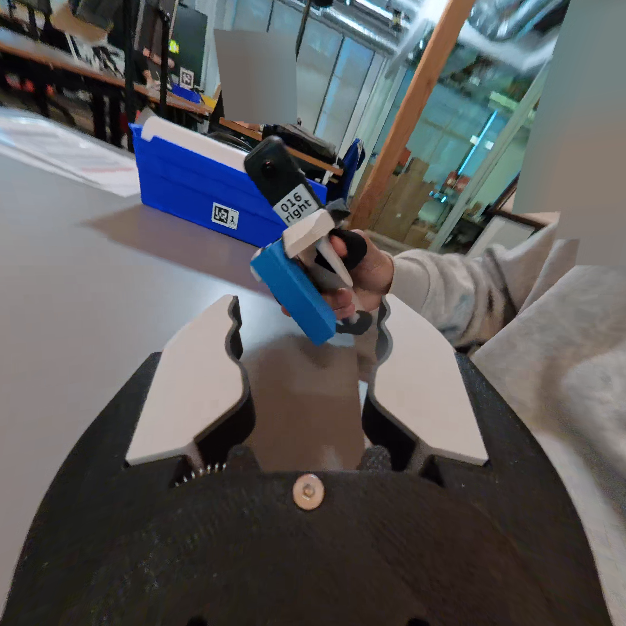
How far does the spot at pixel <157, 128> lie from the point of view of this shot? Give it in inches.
14.4 in.
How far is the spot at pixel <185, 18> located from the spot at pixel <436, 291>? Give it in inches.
254.7 in.
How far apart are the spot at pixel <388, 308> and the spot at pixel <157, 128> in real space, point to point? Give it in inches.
17.2 in.
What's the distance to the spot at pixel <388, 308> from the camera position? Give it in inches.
4.4 in.
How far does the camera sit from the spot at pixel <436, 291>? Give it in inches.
12.2 in.
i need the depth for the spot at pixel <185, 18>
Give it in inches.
165.4 in.
